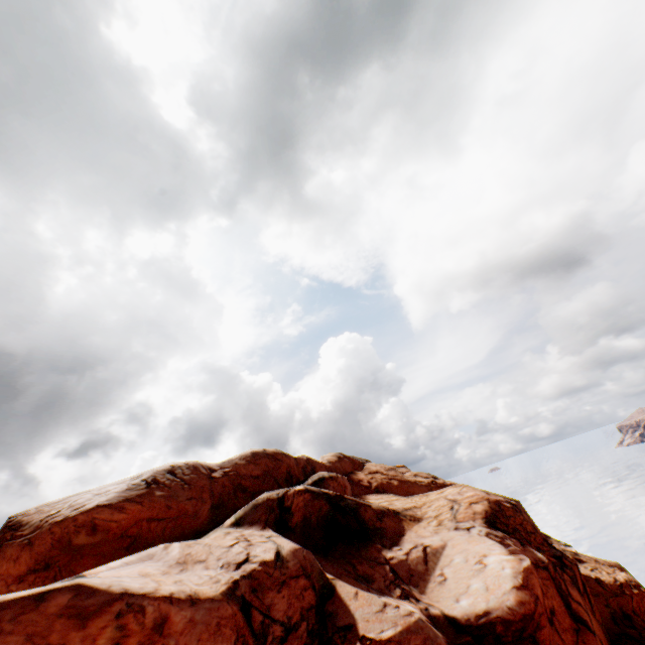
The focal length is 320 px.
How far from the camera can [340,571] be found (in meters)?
16.3

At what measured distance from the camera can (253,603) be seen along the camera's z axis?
42.0 feet

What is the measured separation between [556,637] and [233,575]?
1433cm

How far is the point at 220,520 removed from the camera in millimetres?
22688

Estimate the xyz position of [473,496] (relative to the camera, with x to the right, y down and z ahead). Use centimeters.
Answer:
(1085, 1252, 2323)

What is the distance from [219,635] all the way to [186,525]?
464 inches

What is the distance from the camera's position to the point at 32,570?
56.9 feet

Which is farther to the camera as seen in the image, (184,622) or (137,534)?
(137,534)

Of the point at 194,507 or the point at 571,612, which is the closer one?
the point at 571,612

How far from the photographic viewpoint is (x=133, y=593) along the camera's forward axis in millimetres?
10688

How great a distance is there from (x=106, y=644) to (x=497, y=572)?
1573cm

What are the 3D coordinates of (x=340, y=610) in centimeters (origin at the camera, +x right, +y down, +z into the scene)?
(75, 1218, 1365)

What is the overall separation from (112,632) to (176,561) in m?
5.05

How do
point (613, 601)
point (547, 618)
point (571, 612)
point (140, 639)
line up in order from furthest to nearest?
point (613, 601) > point (571, 612) > point (547, 618) > point (140, 639)

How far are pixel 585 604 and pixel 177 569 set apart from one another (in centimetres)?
2101

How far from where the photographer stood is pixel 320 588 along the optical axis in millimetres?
14594

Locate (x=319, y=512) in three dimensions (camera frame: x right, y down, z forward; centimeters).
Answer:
(-16, 1212, 2058)

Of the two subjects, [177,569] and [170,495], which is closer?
[177,569]

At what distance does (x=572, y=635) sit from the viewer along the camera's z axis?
1503 cm

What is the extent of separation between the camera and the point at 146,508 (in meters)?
19.8

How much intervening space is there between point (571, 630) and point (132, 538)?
76.3 ft

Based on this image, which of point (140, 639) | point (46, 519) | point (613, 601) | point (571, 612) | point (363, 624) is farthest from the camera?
point (613, 601)

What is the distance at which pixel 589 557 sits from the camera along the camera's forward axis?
27.6 meters
